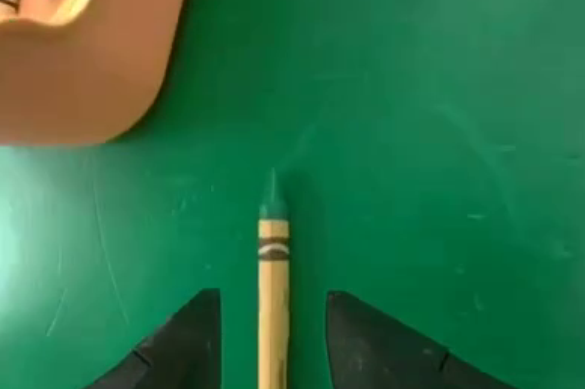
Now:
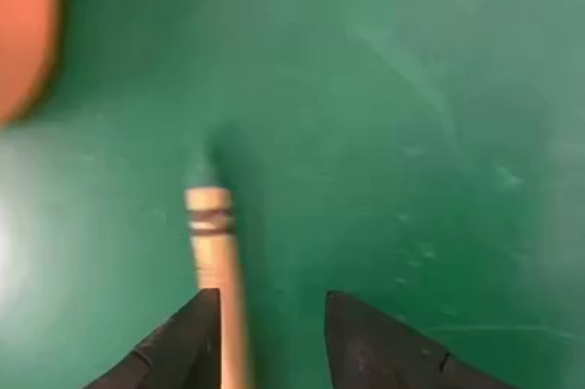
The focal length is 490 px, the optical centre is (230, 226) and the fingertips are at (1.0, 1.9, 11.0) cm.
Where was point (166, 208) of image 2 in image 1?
[239, 230]
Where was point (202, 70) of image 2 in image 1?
[287, 116]
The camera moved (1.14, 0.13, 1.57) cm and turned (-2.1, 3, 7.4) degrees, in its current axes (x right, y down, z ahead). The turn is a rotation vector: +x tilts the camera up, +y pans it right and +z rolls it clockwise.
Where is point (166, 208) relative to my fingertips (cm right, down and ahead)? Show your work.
Match in image 1: (239, 230)
Lens distortion: small
Without the rotation = (239, 230) rotated by (2.1, -3, -7.4) degrees = (213, 213)
Parallax in x = 213 - 166 = 47 px
Pixels from centre = 213 - 230 = -17 px
Depth = (focal length * move right - pixels from centre * move ahead) / parallax = (490 * 1.14 - (-17) * 1.57) / 47 = (558.6 - (-26.69)) / 47 = 585.29 / 47 = 12.5 cm
Right of the camera = (x - centre x) * depth / focal length = (166 - 230) * 12.5 / 490 = -1.6 cm
Down from the camera = (y - centre y) * depth / focal length = (208 - 226) * 12.5 / 490 = -0.5 cm
From the fingertips = (right, down, depth) - fingertips = (-1.6, -0.5, 12.5) - (1.0, 1.9, 11.0) = (-2.6, -2.4, 1.5) cm
Would closing now pinch that exact spot? no
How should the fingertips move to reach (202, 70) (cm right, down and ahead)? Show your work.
Match in image 1: (287, 116)
Lens distortion: small
Without the rotation = (287, 116) rotated by (2.1, -3, -7.4) degrees = (246, 93)
Parallax in x = 246 - 202 = 44 px
Pixels from centre = 246 - 230 = 16 px
Depth = (focal length * move right - pixels from centre * move ahead) / parallax = (490 * 1.14 - 16 * 1.57) / 44 = (558.6 - 25.12) / 44 = 533.48 / 44 = 12.1 cm
Right of the camera = (x - centre x) * depth / focal length = (202 - 230) * 12.1 / 490 = -0.7 cm
Down from the camera = (y - centre y) * depth / focal length = (70 - 226) * 12.1 / 490 = -3.9 cm
From the fingertips = (right, down, depth) - fingertips = (-0.7, -3.9, 12.1) - (1.0, 1.9, 11.0) = (-1.7, -5.8, 1.1) cm
Would closing now pinch that exact spot? no
